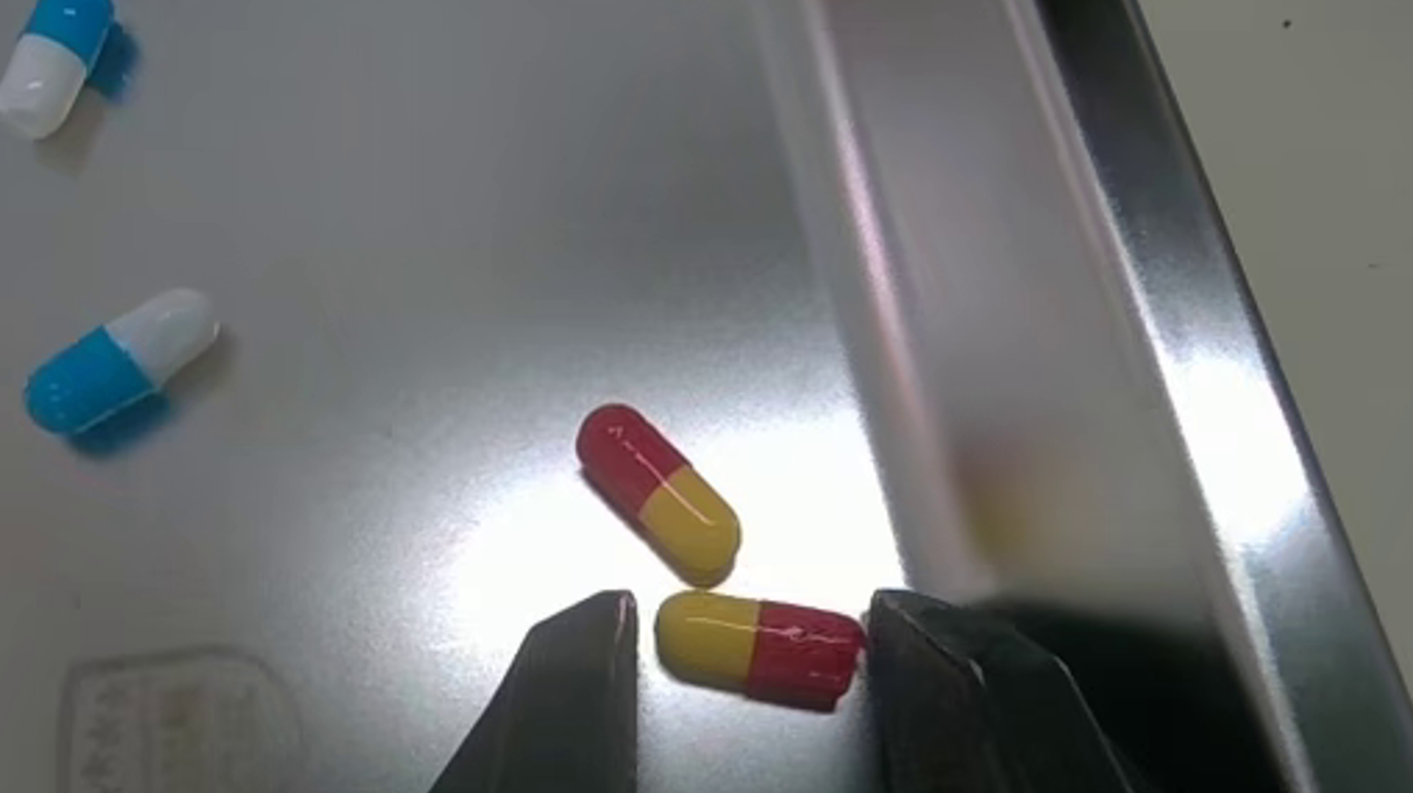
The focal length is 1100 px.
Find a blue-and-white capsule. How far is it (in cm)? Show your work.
Pixel: (132, 354)
Edges: (29, 413), (212, 314)
Size in the image = √((212 - 29)² + (413 - 314)²) = 208 px
Real size ≈ 2.1 cm
Distance from the camera = focal length × real size / size in the image = 1100 × 2.1 / 208 = 11.1 cm
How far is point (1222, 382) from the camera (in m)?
0.084
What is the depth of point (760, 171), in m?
0.123
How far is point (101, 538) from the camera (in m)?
0.115
